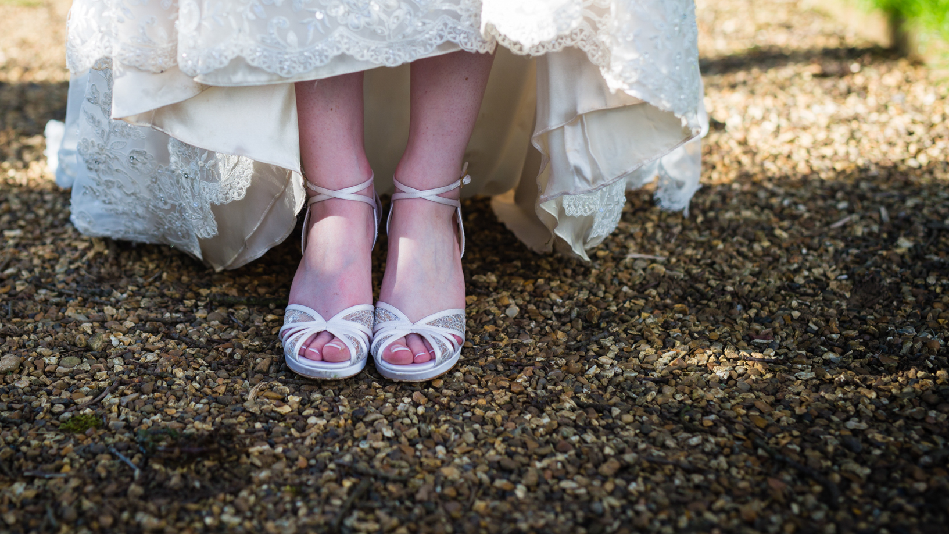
In reality, the white strappy sandal at (428, 325) is 79 millimetres wide.
